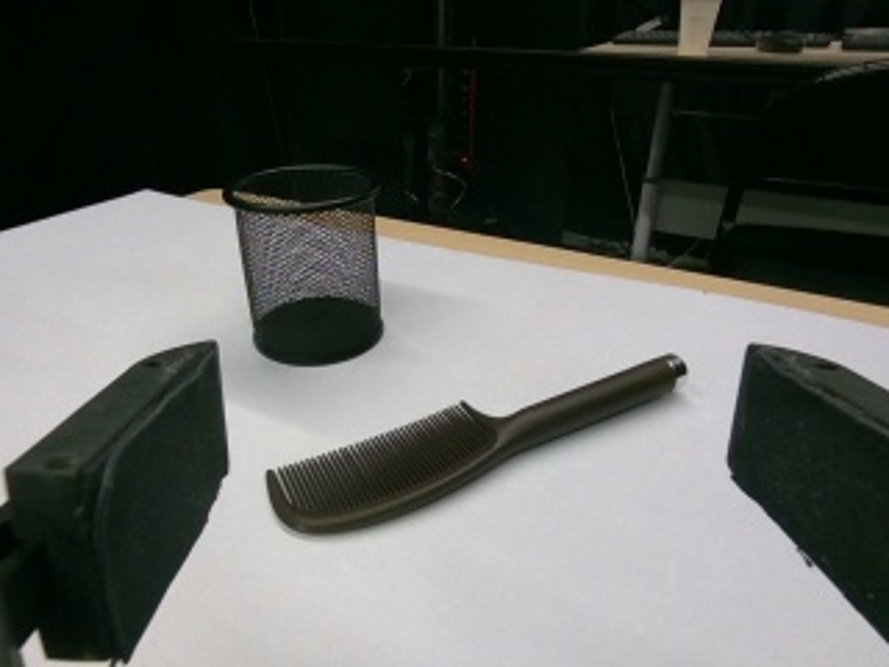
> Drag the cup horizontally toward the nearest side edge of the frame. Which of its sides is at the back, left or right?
right
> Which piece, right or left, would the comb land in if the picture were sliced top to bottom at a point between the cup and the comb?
right
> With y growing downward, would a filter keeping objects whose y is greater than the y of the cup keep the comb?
yes
